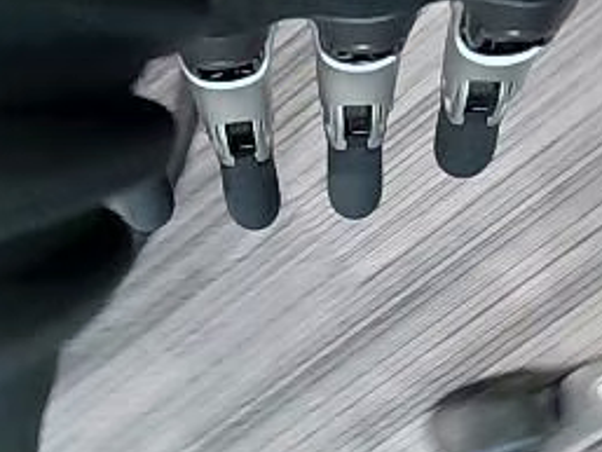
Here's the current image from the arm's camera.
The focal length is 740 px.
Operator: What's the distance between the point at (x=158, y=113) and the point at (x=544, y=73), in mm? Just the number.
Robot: 582
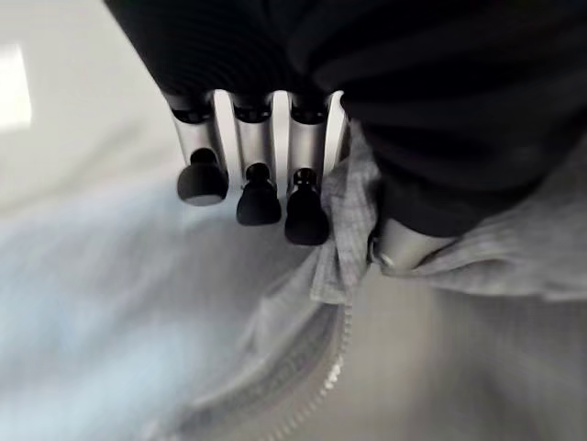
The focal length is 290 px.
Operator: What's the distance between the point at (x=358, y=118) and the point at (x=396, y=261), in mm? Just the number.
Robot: 62
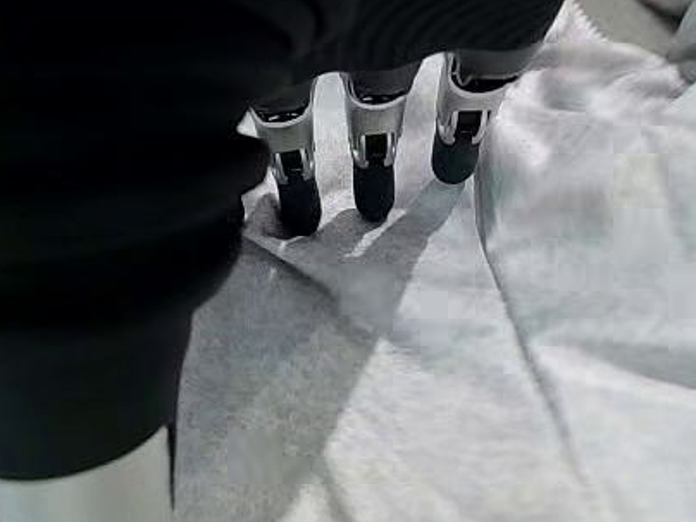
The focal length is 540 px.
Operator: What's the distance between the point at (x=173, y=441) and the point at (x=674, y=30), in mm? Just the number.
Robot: 311
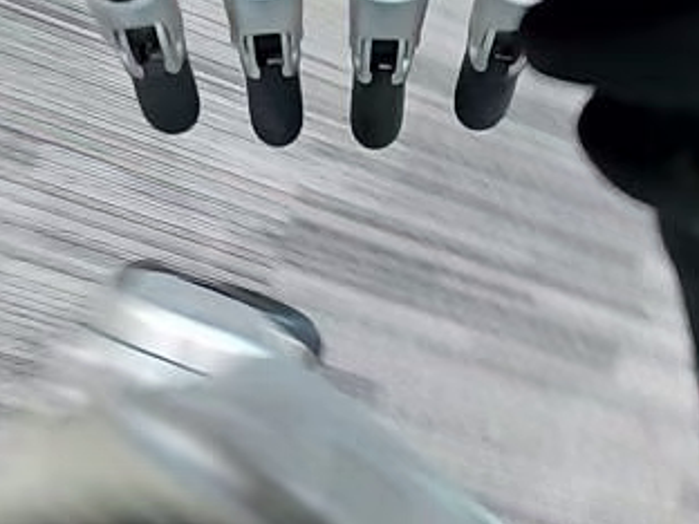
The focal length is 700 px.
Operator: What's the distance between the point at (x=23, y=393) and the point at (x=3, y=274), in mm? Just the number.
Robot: 92
